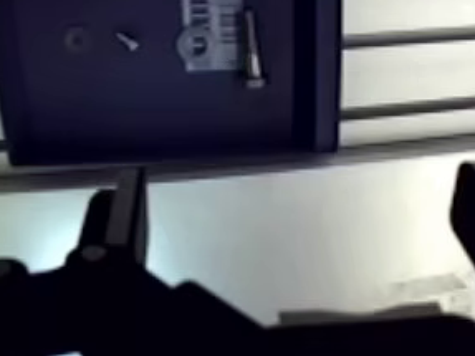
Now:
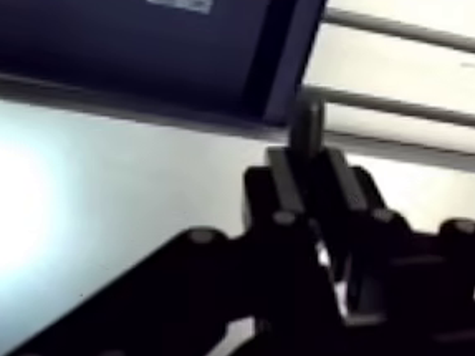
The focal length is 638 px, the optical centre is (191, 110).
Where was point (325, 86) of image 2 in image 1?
[361, 105]
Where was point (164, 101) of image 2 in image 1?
[224, 155]
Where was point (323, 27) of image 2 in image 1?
[345, 54]
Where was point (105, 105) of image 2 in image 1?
[173, 171]
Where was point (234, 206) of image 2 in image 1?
[310, 232]
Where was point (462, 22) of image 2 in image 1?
[469, 14]
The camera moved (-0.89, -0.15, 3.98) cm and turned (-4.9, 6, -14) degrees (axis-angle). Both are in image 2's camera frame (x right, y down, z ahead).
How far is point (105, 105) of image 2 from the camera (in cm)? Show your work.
Same point in image 1: (173, 171)
Lens distortion: small
Corrected for the turn = (173, 171) rotated by (4.9, -6, 14) degrees = (99, 103)
Shift in x = 99 − 105 = -6 px, too small to triangulate
Depth by eye ≈ 38.3 cm
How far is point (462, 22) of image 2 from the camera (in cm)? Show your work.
Same point in image 1: (469, 14)
Lens distortion: too large to triangulate
Depth by eye ≈ 35.7 cm
